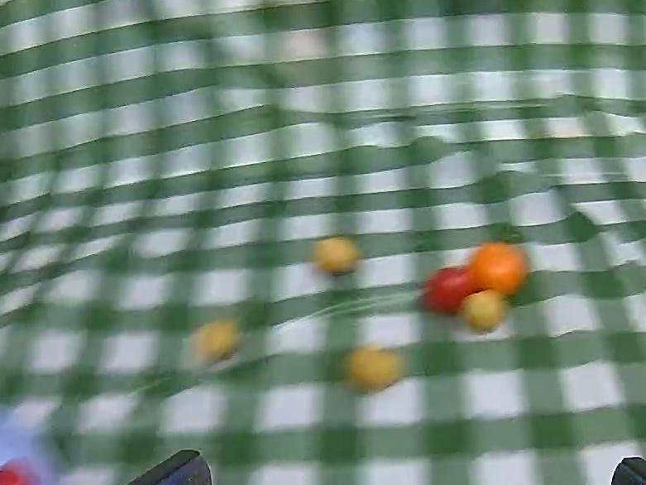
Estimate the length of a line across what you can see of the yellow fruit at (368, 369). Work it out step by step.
True span ~ 3.3 cm
Edges: (346, 369), (403, 369)
Span in the image = 403 - 346 = 57 px
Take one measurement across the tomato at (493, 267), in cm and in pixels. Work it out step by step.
True span ~ 3.9 cm
Edges: (469, 262), (526, 274)
Span in the image = sqrt((526 - 469)**2 + (274 - 262)**2) = 58 px
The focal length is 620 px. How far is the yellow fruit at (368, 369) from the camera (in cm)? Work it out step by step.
Depth = focal length * true span / span in the image = 620 * 3.3 / 57 = 35.9 cm
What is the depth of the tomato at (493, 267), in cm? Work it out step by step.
Depth = focal length * true span / span in the image = 620 * 3.9 / 58 = 41.7 cm
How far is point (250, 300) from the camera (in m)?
0.429
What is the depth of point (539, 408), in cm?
35.2
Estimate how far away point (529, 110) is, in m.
0.565
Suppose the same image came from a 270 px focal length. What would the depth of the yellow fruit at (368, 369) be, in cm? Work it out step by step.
Depth = focal length * true span / span in the image = 270 * 3.3 / 57 = 15.6 cm
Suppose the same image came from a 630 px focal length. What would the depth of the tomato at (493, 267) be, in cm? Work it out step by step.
Depth = focal length * true span / span in the image = 630 * 3.9 / 58 = 42.4 cm
